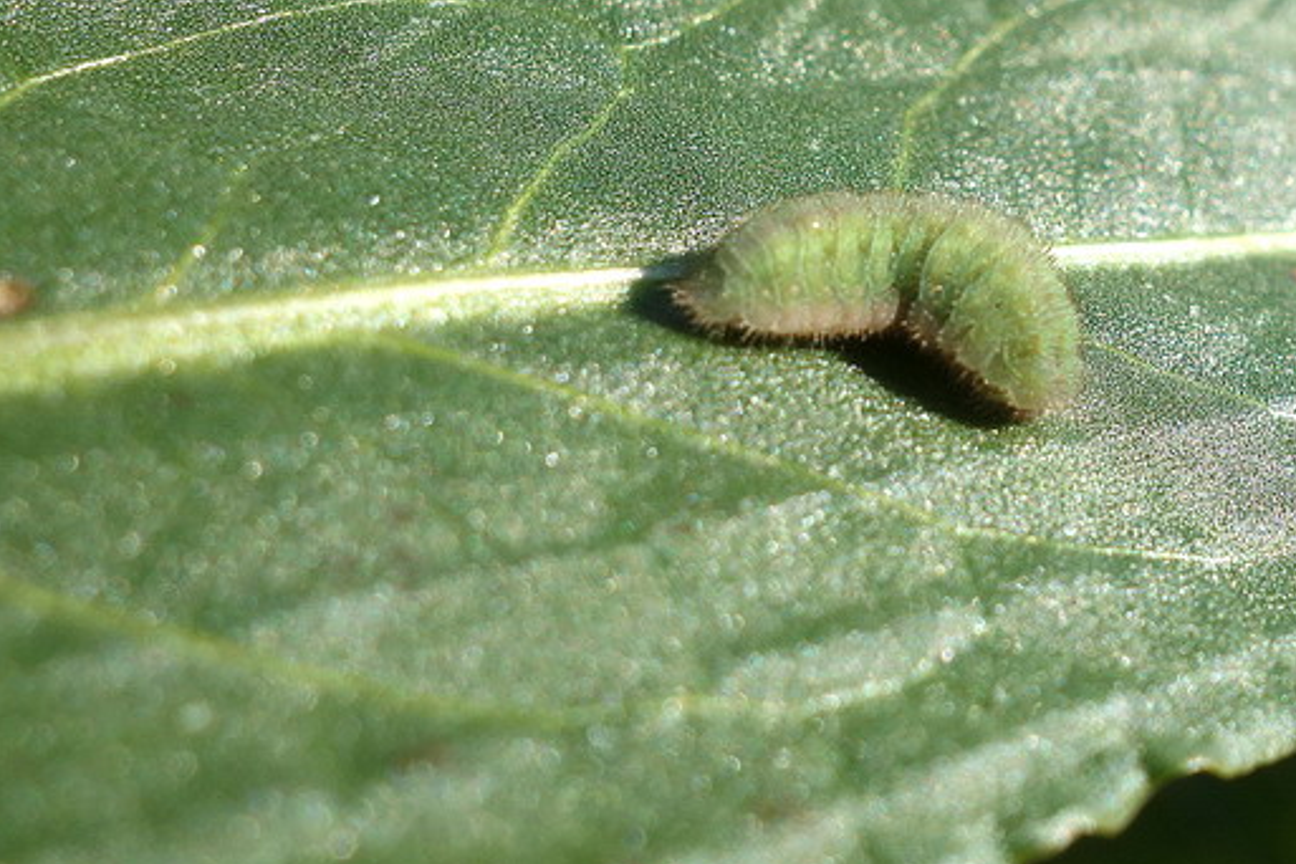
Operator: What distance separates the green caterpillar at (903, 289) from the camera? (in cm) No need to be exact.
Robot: 10
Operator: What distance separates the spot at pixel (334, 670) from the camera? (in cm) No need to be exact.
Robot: 8
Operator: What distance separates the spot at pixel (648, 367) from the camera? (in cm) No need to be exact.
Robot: 9
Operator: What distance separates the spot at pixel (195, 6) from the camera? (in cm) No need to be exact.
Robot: 9
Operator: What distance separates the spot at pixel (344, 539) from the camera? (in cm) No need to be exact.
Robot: 8
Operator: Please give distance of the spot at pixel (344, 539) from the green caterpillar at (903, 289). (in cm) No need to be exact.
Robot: 2
